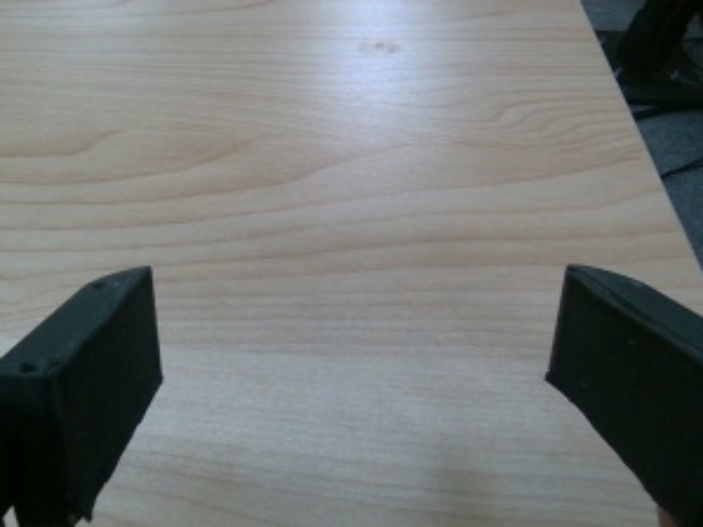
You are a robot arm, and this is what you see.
The depth of pixel [156, 38] is 8.6 in.
Of pixel [19, 135] and pixel [363, 476], the one sitting further away is pixel [19, 135].
Out of pixel [353, 55] and pixel [431, 365], the one further from the camera is pixel [353, 55].
Going straight from pixel [353, 55] to pixel [36, 163] covers 5.2 in.
In camera coordinates, pixel [443, 267] has a depth of 6.3 in.
The distance from pixel [156, 38] to pixel [19, 135] is 2.9 in.
The camera is separated from pixel [36, 163] by 6.8 in.
